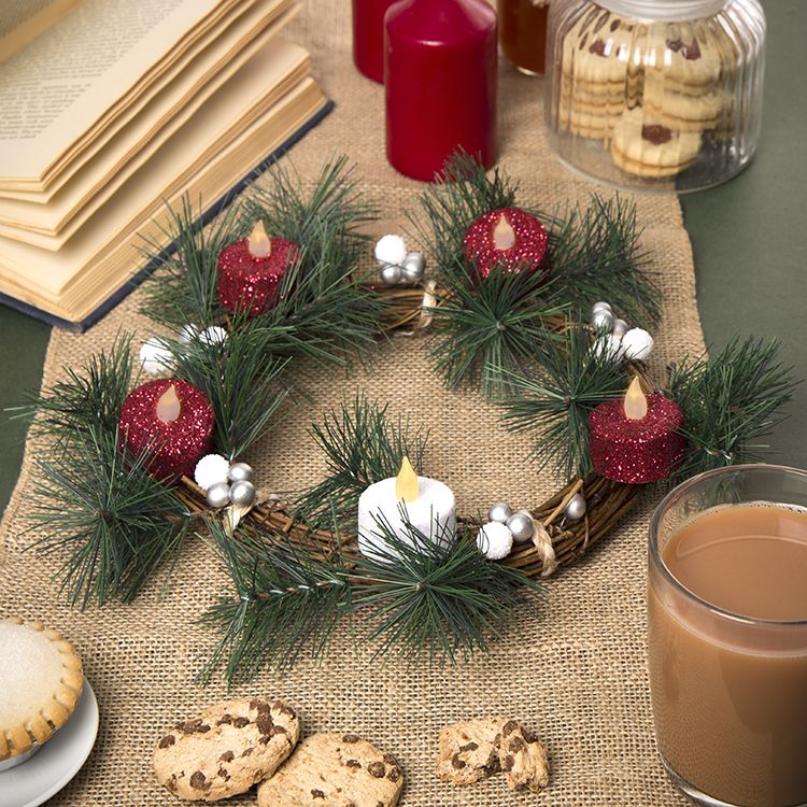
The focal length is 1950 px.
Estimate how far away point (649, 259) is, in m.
0.941
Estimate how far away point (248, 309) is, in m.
0.865
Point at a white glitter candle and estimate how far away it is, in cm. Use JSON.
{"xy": [418, 512], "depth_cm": 73.7}
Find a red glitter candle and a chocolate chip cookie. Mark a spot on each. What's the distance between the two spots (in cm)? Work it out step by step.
Red glitter candle: at (636, 437), depth ≈ 76.5 cm
Chocolate chip cookie: at (492, 753), depth ≈ 70.3 cm
Gap across the image ≈ 12.8 cm
Depth gap = 76.5 - 70.3 = 6.2 cm
Distance = √(gap across the image² + depth gap²) = √(12.8² + 6.2²) = 14.2 cm
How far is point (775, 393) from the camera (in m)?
0.812
